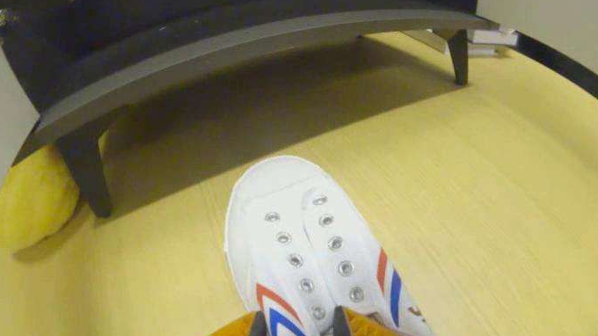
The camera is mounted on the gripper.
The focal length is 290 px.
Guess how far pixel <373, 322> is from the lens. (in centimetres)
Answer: about 10.4 centimetres
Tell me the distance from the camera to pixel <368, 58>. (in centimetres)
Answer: about 32.3 centimetres
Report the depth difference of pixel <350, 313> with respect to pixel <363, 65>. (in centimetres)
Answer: about -19.8 centimetres
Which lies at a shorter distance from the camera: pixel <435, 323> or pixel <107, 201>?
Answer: pixel <435, 323>
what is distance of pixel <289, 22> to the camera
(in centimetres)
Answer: about 15.5 centimetres
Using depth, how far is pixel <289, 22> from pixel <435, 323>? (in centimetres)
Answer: about 21.1 centimetres
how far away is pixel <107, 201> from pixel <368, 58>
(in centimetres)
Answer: about 32.8 centimetres
